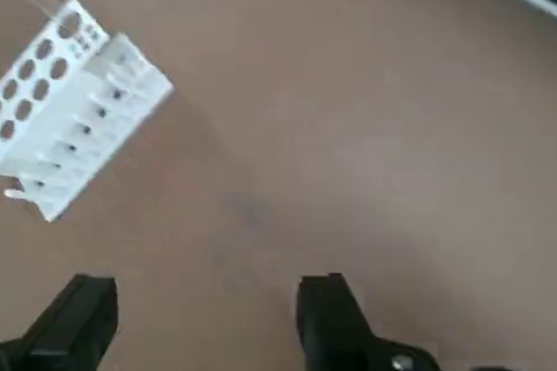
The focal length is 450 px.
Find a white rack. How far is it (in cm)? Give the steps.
Pixel: (79, 91)
Endpoints: (6, 175), (127, 37)
Span in pixels = sqrt((127 - 6)^2 + (175 - 37)^2) = 184 px
Physical span ≈ 20.6 cm
Distance from the camera = focal length * physical span / span in pixels = 450 * 20.6 / 184 = 50.4 cm
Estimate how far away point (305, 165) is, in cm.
42.5
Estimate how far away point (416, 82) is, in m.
0.402
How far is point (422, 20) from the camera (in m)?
0.411
